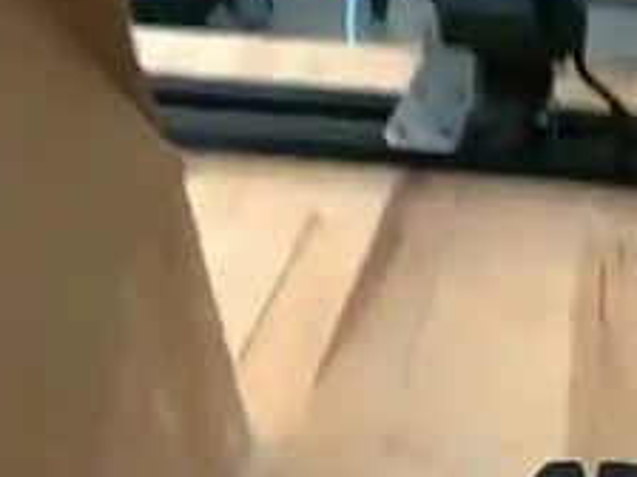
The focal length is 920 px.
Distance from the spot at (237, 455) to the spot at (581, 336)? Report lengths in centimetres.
19.9 cm.

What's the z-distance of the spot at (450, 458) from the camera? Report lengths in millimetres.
446 mm.

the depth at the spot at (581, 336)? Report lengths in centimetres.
50.1 cm.

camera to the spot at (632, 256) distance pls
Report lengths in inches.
21.8 in.

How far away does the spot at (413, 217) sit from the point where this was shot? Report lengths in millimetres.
611 mm.

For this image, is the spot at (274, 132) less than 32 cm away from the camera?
Nope.

